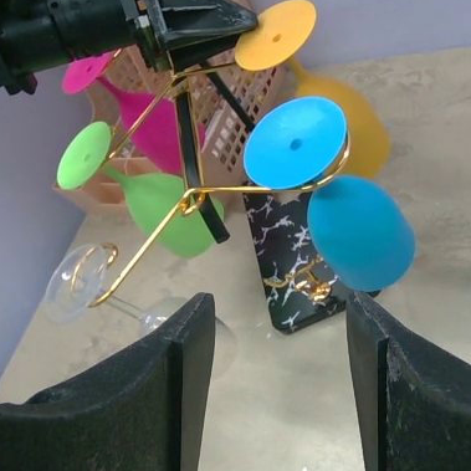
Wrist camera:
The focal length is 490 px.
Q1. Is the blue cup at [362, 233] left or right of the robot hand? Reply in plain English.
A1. The side of the gripper that the blue cup at [362, 233] is on is the right.

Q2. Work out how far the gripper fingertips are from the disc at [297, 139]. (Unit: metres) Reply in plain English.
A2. The Euclidean distance from the gripper fingertips to the disc at [297, 139] is 0.202 metres.

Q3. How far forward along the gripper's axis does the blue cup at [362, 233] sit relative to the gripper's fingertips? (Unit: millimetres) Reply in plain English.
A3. The remaining forward travel before the fingers are even with the blue cup at [362, 233] is 168 millimetres.

